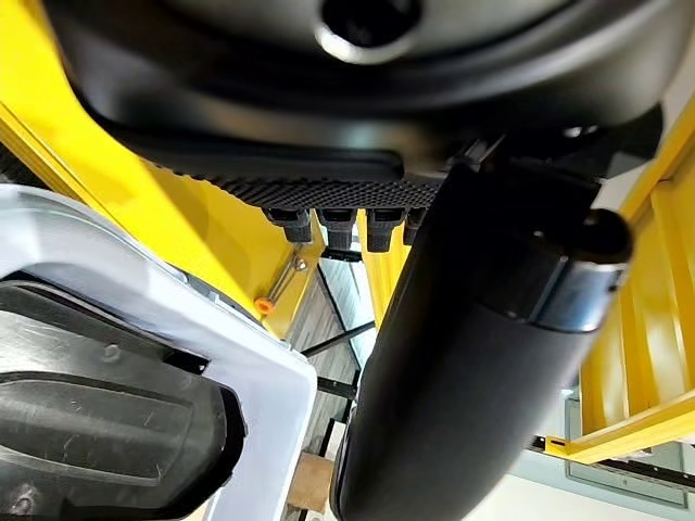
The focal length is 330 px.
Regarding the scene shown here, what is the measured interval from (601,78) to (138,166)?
53.0cm

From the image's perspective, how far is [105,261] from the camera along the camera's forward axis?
15.7cm

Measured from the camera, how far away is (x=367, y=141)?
59 millimetres

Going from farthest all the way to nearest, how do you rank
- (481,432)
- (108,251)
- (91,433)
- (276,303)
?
(276,303) > (91,433) > (108,251) > (481,432)

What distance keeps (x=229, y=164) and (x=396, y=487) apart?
8.4 cm

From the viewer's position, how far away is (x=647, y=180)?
50.2 cm

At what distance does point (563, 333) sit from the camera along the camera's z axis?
60mm

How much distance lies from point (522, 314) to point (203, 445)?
0.32 meters

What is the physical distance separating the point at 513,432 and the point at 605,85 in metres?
0.07

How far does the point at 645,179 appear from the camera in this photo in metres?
0.51

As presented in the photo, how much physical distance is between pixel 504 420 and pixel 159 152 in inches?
3.47

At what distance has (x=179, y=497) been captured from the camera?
0.26m

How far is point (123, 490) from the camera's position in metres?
0.22

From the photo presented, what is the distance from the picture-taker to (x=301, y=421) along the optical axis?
0.46 meters

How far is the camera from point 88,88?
0.05 meters

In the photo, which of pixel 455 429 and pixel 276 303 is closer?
pixel 455 429

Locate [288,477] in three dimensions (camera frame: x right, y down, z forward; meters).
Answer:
(-0.100, 0.274, 0.443)

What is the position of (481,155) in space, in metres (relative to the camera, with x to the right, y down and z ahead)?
(0.022, -0.021, 0.060)

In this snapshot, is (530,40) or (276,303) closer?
(530,40)

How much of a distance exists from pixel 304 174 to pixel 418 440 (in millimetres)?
65

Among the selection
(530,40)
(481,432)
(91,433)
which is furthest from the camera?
(91,433)

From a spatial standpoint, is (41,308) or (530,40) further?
(41,308)

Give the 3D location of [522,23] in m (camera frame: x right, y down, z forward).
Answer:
(0.020, -0.032, 0.042)
